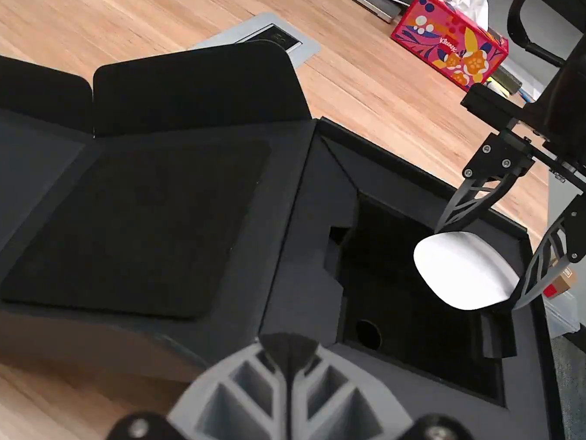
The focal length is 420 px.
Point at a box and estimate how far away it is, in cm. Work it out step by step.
Location: (434, 32)
Opposite edges: (408, 9), (493, 72)
Size in pixels = √((493 − 408)² + (72 − 9)²) = 106 px
Physical size ≈ 22.4 cm
Depth = focal length × physical size / size in pixels = 420 × 22.4 / 106 = 88.8 cm
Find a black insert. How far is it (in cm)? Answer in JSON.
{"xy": [368, 262], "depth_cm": 35.0}
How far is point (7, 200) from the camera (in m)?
0.32
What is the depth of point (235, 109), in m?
0.32
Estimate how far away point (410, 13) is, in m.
0.85
